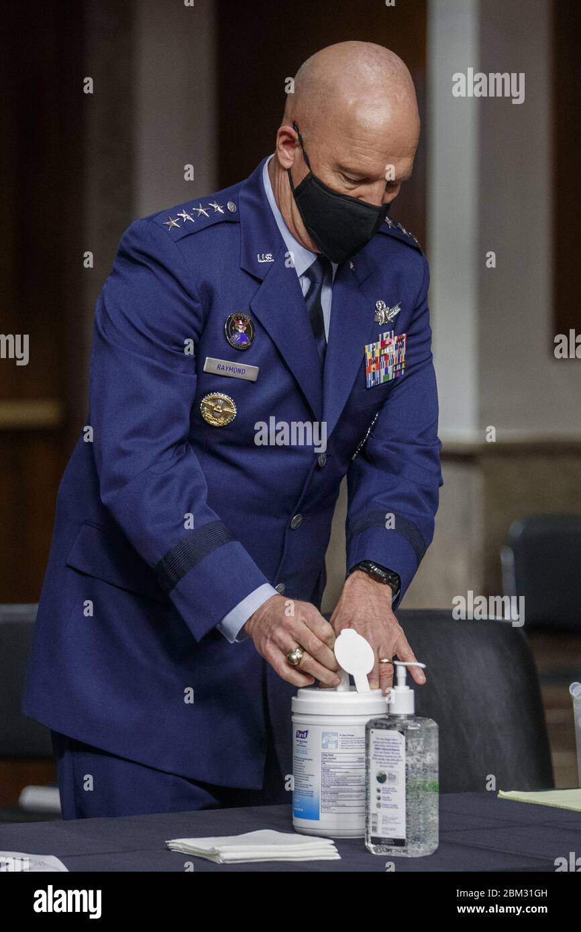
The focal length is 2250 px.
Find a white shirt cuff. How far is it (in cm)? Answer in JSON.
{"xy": [244, 613], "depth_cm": 304.7}
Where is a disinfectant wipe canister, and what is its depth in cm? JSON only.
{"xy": [333, 749], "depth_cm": 278.8}
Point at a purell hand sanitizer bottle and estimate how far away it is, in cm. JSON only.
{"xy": [401, 777], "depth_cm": 268.6}
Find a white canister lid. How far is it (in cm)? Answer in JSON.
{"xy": [339, 702], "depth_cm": 279.0}
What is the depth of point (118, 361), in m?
3.189
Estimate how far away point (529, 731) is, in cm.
370.6
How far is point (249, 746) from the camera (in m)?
3.292
